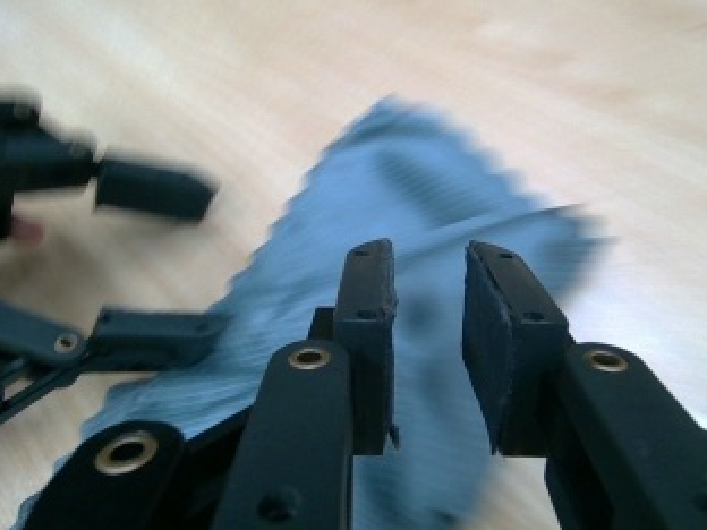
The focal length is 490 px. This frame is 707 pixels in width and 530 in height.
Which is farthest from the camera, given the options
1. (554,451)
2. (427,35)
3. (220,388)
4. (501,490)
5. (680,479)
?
(427,35)

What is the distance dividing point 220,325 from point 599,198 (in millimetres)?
145

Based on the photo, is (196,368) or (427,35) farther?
(427,35)

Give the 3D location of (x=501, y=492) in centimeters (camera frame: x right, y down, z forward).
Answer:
(4.3, 6.6, 13.9)

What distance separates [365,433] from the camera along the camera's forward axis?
0.257 feet

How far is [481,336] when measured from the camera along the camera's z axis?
0.291 feet

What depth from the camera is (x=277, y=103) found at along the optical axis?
0.777ft

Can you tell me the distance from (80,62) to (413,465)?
10.68 inches

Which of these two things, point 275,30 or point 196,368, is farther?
point 275,30

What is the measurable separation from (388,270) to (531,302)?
0.027 meters

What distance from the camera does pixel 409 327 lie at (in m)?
0.166

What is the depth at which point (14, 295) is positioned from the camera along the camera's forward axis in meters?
0.205

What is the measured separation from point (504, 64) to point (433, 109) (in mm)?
43

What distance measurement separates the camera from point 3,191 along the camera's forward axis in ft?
0.535

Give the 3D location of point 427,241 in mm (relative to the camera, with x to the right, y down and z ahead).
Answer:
(28, -9, 183)

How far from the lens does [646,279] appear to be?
16.3cm

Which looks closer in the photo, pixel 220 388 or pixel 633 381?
pixel 633 381

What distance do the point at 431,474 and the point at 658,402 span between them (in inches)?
3.76

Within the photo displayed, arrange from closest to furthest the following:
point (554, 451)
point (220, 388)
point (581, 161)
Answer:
point (554, 451)
point (220, 388)
point (581, 161)

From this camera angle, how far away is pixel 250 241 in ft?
0.652

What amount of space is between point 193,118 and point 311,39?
74 millimetres

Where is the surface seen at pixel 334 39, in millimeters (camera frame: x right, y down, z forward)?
(-9, -116, 254)

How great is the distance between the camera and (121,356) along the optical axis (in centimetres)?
15.1
